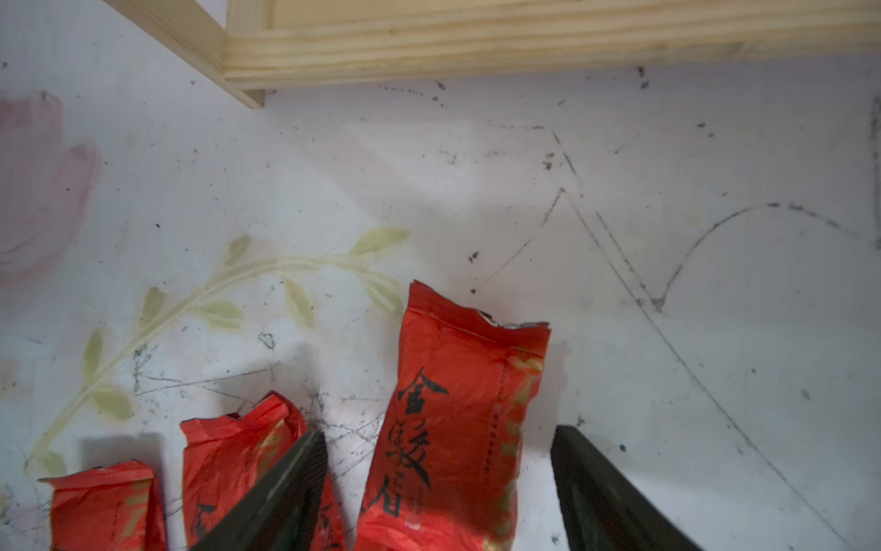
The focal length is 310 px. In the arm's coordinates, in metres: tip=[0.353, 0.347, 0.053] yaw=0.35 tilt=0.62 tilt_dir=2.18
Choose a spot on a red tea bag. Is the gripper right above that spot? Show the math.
Red tea bag: at (458, 406)
Where the gripper would land: (442, 435)
Gap right in the image ≈ 0.005 m
Gap up in the image ≈ 0.009 m
Image right, in the arm's axes = (cos(yaw), sin(yaw)) = (cos(0.35), sin(0.35)) = (0.939, 0.343)
Image up, in the arm's axes = (-sin(yaw), cos(yaw)) = (-0.343, 0.939)
Move = gap right × image right + gap up × image up = 0.005 × (0.939, 0.343) + 0.009 × (-0.343, 0.939) = (0.002, 0.010) m
Target = tip + move = (0.353, 0.347) + (0.002, 0.010) = (0.355, 0.357) m
Length of the move = √(0.002² + 0.010²) = 0.010 m
Lined up (within 0.02 m)? 0.010 < 0.02, so yes
